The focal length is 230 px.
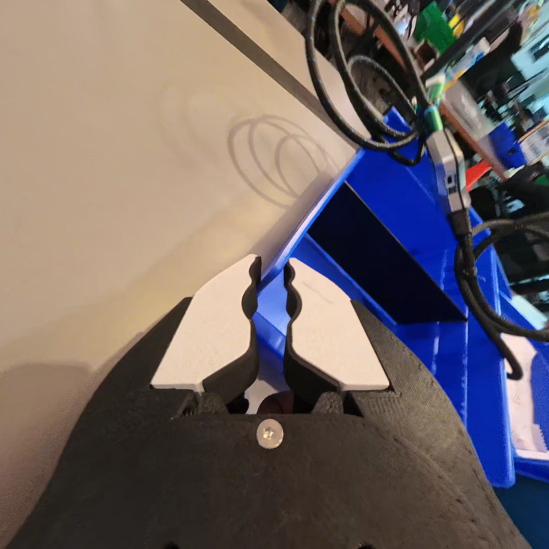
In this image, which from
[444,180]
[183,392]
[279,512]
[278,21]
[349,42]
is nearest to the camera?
[279,512]

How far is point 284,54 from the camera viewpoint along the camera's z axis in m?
0.377

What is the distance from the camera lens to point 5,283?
5.33 inches

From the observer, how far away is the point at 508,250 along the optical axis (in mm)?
1303

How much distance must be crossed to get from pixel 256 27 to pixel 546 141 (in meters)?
2.683

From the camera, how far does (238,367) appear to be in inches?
2.72

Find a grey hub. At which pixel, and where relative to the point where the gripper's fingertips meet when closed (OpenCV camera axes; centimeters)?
(445, 160), offset (14.8, -8.9, 5.4)

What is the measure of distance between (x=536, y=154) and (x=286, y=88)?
2.694 metres

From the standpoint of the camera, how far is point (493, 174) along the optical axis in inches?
161.21

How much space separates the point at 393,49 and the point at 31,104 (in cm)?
162.4

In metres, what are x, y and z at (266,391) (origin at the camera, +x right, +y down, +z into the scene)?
(-0.006, 0.099, 0.196)

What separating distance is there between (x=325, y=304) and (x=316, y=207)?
0.264ft

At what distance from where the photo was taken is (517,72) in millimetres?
2856

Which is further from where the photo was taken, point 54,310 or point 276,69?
point 276,69

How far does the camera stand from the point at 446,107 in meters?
1.340

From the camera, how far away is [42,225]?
0.501 ft

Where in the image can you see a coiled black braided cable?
[320, 90]

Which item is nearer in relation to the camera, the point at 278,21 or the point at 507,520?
the point at 507,520

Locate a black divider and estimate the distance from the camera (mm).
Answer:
(386, 252), 235 mm

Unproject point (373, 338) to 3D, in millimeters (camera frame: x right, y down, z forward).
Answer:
(33, 21, 77)

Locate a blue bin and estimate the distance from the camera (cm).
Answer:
(401,190), 30.1 cm
